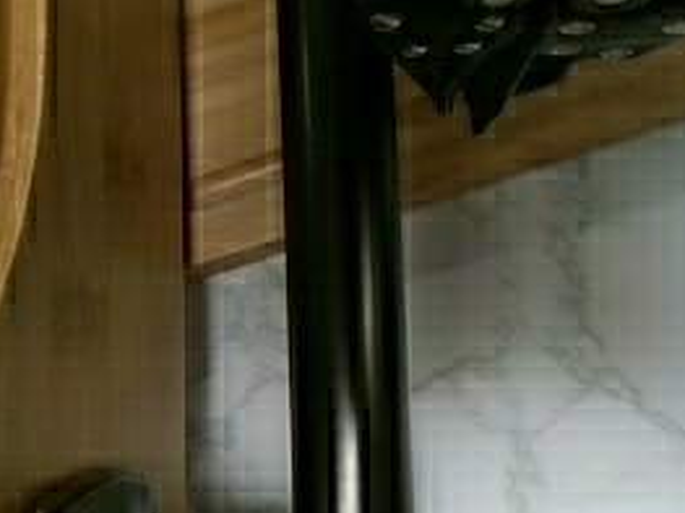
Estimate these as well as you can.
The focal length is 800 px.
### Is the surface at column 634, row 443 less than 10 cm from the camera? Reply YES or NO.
NO.

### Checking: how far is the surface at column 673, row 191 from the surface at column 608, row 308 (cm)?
Roughly 3.7 cm.

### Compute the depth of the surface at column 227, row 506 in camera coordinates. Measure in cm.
Roughly 23.0 cm.

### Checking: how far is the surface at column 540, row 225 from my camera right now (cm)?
Roughly 23.1 cm.

